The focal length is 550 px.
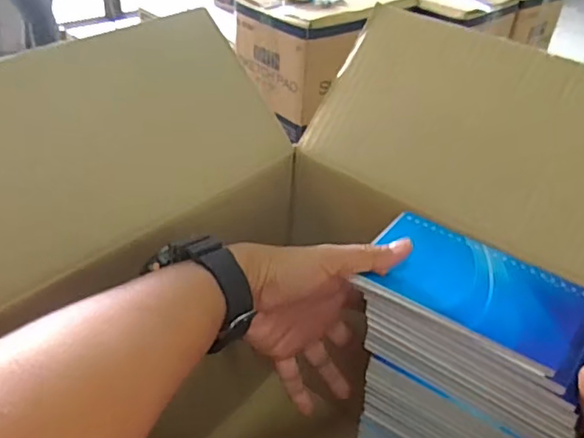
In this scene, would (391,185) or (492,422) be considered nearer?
(492,422)

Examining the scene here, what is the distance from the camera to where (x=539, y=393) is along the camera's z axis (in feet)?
1.000

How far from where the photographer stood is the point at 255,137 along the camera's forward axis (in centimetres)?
47.4

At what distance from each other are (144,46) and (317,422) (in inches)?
14.98

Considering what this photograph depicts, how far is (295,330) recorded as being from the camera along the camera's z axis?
0.376 m

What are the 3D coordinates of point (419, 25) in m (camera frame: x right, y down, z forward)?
(0.101, -0.153, 0.437)

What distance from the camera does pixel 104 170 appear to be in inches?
16.61

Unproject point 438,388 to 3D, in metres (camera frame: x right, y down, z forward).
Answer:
(0.093, 0.107, 0.352)

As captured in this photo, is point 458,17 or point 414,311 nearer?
point 414,311

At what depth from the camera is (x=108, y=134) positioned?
422 mm

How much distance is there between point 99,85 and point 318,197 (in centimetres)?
19.3

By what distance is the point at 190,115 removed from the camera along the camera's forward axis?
456mm

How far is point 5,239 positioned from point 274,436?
12.74 inches

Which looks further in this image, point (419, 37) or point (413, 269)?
point (419, 37)

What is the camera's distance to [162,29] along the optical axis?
1.398 ft

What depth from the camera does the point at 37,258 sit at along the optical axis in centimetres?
37.8

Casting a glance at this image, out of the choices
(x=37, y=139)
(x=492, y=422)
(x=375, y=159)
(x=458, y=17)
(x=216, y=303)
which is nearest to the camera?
(x=216, y=303)

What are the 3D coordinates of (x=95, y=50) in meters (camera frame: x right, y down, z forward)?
(-0.144, -0.123, 0.402)

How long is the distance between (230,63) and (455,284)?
250mm

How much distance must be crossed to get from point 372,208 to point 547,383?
0.182 m

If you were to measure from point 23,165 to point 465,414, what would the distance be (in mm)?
332

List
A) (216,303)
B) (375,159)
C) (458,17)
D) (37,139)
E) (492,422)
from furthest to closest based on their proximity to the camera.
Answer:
1. (458,17)
2. (375,159)
3. (37,139)
4. (492,422)
5. (216,303)

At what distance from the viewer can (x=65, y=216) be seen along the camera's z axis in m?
0.398
